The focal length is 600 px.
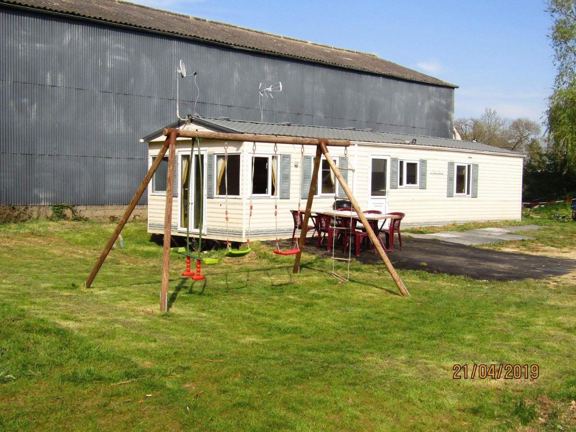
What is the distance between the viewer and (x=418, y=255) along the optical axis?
12664 millimetres

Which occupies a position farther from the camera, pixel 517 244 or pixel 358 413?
pixel 517 244

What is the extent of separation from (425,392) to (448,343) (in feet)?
5.22

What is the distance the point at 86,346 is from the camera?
578 cm

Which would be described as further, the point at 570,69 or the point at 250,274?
the point at 570,69

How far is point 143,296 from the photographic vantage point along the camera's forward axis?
28.3 feet

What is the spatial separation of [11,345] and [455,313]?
5222mm

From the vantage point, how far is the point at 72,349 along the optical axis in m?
5.66

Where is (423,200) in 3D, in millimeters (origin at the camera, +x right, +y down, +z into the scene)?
(4209, -486, 18734)

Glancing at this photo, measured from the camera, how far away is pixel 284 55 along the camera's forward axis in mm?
24359

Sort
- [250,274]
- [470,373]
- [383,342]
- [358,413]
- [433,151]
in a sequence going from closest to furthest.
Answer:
1. [358,413]
2. [470,373]
3. [383,342]
4. [250,274]
5. [433,151]

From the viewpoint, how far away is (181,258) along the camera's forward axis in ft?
43.4

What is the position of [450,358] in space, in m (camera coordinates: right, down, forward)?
(1.58, 1.39, 5.84)

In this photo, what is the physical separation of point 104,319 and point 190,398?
2686 millimetres

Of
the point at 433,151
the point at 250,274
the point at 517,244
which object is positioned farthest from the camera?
the point at 433,151

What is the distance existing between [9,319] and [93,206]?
13859 mm

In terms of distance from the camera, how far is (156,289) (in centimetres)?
923

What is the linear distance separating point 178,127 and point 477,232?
9334 millimetres

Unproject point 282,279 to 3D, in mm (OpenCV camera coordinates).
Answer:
(-95, 1090, 10305)

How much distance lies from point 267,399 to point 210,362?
3.42ft

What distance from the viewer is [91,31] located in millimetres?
19859

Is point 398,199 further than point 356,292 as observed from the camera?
Yes

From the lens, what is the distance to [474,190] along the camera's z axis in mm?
20547
